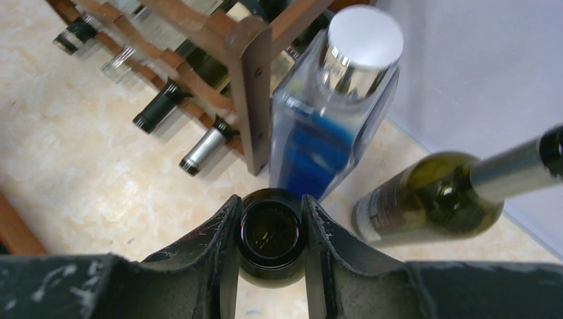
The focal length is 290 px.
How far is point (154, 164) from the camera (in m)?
0.417
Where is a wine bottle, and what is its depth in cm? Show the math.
Position in the image: (439, 203)
Opposite edges: (452, 151), (472, 236)
Size in pixels = √((472 - 452)² + (236 - 151)²) = 87 px
True size ≈ 6.7 cm
Distance from the camera = focal length × true size / size in pixels = 290 × 6.7 / 87 = 22.3 cm
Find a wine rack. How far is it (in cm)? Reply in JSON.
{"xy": [243, 43], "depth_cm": 17.1}
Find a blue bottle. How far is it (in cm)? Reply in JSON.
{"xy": [333, 96], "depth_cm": 13.8}
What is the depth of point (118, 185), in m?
0.404
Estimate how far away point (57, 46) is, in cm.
47.2
